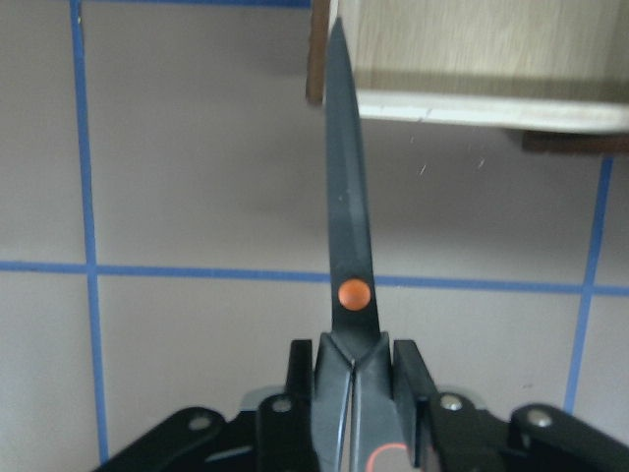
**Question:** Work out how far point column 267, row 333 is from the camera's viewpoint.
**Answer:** around 44.1 cm

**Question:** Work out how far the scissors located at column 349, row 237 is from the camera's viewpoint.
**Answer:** around 14.5 cm

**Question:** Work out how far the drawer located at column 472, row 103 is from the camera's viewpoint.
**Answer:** around 28.4 cm

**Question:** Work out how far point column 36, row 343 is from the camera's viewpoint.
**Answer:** around 45.1 cm

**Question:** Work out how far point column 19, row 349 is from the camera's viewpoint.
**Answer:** around 45.2 cm

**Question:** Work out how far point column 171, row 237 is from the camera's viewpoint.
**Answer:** around 42.8 cm

